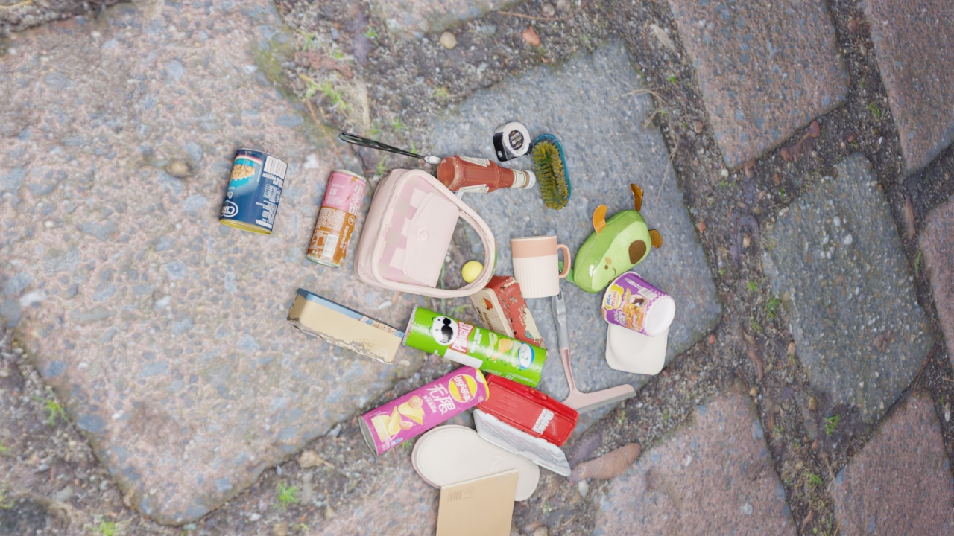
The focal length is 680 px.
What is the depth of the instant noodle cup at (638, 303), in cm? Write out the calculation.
Endpoints: (607, 288), (667, 328)
Real size ≈ 13.7 cm
Apparent size = sqrt((667 - 607)^2 + (328 - 288)^2) = 72 px
Depth = focal length * real size / apparent size = 680 * 13.7 / 72 = 129.4 cm
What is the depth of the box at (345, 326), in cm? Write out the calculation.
Endpoints: (292, 305), (398, 349)
Real size ≈ 17.8 cm
Apparent size = sqrt((398 - 292)^2 + (349 - 305)^2) = 115 px
Depth = focal length * real size / apparent size = 680 * 17.8 / 115 = 105.3 cm
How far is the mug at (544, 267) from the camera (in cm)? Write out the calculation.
Endpoints: (540, 236), (540, 298)
Real size ≈ 11.3 cm
Apparent size = 298 - 236 = 62 px
Depth = focal length * real size / apparent size = 680 * 11.3 / 62 = 123.9 cm
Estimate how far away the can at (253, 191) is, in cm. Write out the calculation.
Endpoints: (262, 151), (242, 230)
Real size ≈ 11.8 cm
Apparent size = sqrt((262 - 242)^2 + (230 - 151)^2) = 81 px
Depth = focal length * real size / apparent size = 680 * 11.8 / 81 = 99.1 cm
